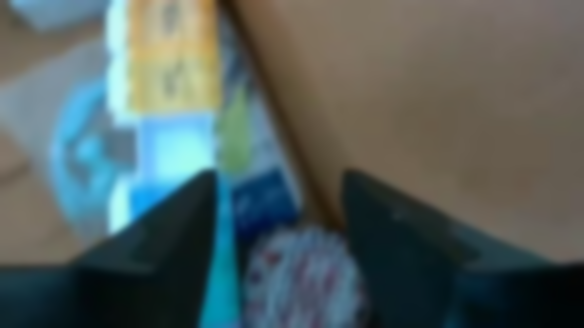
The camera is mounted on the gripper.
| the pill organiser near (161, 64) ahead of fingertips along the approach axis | 0.088 m |
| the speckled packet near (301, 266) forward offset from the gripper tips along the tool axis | 0.042 m |
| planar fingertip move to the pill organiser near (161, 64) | left: 0.053 m and up: 0.016 m |
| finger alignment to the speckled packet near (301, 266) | right: 0.014 m and down: 0.066 m |
